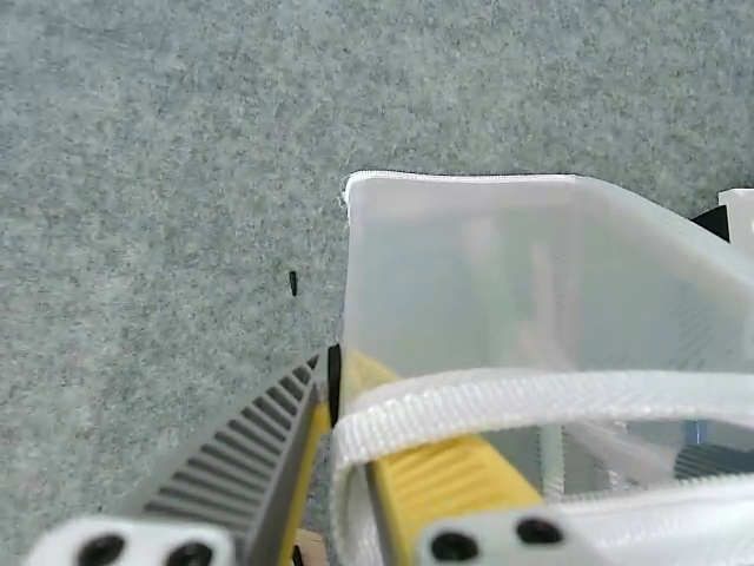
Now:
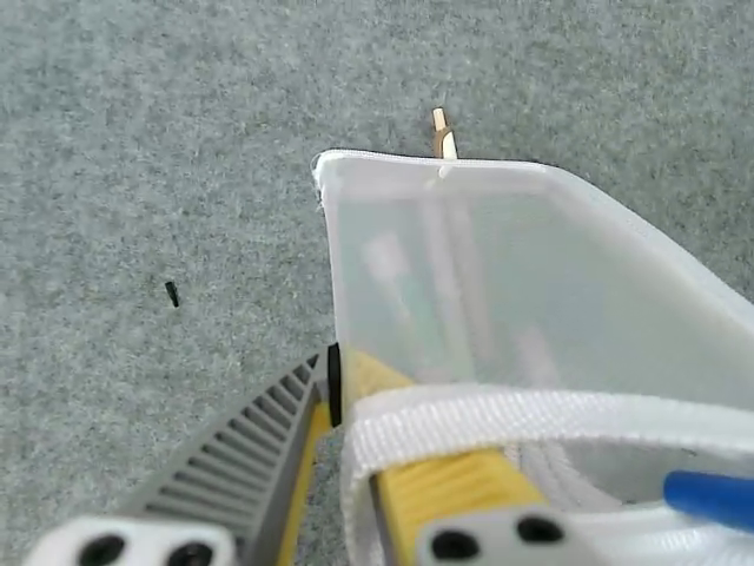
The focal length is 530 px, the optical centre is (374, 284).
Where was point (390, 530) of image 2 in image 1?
on the gripper
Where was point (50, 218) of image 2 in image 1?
[204, 187]
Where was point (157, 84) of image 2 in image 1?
[328, 90]
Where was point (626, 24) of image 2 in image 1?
out of view
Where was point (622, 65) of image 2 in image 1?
out of view
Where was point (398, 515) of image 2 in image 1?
on the gripper
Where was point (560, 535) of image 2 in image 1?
on the gripper
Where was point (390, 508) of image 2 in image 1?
on the gripper
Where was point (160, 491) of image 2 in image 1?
on the gripper
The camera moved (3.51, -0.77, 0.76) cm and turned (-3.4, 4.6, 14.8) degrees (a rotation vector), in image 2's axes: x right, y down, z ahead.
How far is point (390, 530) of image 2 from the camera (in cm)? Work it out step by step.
Same point in image 1: it moves with the camera, so can't triangulate
Depth ≈ 8.6 cm
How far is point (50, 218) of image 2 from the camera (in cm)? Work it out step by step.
Same point in image 1: (204, 187)
Lens distortion: small
Without the rotation = (204, 187) rotated by (3.4, -4.6, -14.8) degrees = (130, 205)
Parallax in x = 130 - 50 = 80 px
Pixels from centre = 130 - 374 = -244 px
Depth = (focal length × move right - pixels from centre × move ahead) / parallax = (530 × 3.51 - (-244) × 0.76) / 80 = (1860.3 - (-185.44)) / 80 = 2045.74 / 80 = 25.6 cm
